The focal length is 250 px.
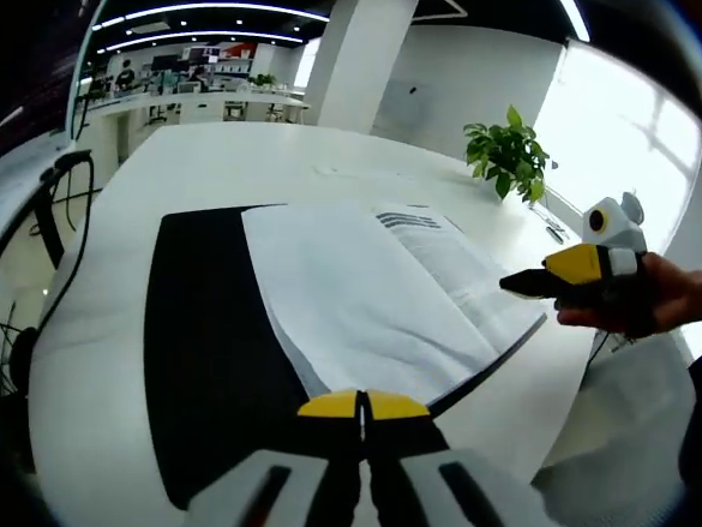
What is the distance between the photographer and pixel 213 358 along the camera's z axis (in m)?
0.154

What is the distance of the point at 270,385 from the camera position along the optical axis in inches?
6.01

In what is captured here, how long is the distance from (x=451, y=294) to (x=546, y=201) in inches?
94.69

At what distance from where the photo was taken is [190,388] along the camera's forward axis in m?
0.131

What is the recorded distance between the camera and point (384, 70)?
2.319 meters

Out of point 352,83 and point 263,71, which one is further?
point 263,71

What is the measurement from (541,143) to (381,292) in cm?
267.1

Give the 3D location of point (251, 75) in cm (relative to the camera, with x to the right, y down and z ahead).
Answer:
(-288.5, -538.3, 530.7)

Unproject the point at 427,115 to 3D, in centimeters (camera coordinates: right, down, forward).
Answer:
(94.2, -187.1, 269.1)

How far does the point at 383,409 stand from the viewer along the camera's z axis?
0.087 m

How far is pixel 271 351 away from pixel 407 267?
0.608 ft

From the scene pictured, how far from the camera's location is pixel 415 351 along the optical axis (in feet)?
0.664

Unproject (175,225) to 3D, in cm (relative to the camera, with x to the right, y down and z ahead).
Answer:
(-21.6, -4.9, 25.5)

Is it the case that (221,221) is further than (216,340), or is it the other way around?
(221,221)

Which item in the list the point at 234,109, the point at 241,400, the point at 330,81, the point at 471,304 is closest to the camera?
the point at 241,400

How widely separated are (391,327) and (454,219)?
0.362m

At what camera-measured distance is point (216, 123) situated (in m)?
0.742

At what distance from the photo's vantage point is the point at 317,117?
97.60 inches

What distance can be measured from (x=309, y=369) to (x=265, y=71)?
788.9 centimetres

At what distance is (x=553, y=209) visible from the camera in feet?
5.804

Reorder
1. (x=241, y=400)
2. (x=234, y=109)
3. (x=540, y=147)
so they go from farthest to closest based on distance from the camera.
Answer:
(x=234, y=109)
(x=540, y=147)
(x=241, y=400)

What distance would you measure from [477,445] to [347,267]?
21.6 centimetres

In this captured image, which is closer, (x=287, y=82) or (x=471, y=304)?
(x=471, y=304)
